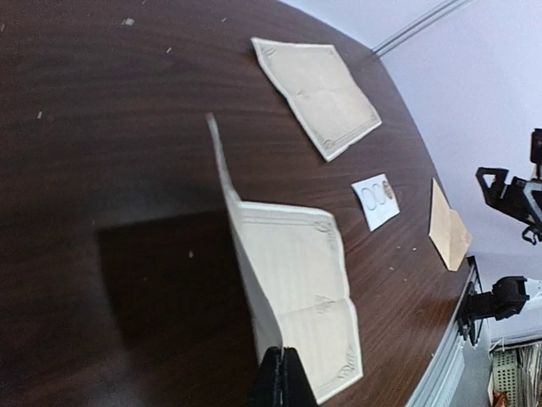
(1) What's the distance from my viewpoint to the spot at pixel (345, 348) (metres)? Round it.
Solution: ~0.26 m
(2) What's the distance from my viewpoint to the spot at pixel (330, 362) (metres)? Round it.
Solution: ~0.24 m
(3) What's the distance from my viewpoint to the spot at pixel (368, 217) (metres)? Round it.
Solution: ~0.36 m
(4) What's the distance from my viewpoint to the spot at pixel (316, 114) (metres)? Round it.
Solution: ~0.37 m
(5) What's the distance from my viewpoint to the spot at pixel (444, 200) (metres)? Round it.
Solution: ~0.65 m
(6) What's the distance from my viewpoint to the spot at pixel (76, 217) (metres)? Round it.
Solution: ~0.15 m
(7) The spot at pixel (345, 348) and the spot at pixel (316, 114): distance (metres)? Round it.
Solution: ~0.29 m
